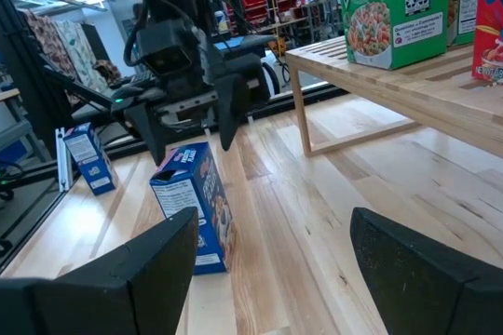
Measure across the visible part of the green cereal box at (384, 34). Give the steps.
True size: about 7.7 cm
Endpoints: (346, 34), (445, 34)
Apparent size = 445 - 346 = 99 px
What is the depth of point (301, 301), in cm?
27.2
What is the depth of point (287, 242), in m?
0.34
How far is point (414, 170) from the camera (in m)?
0.40
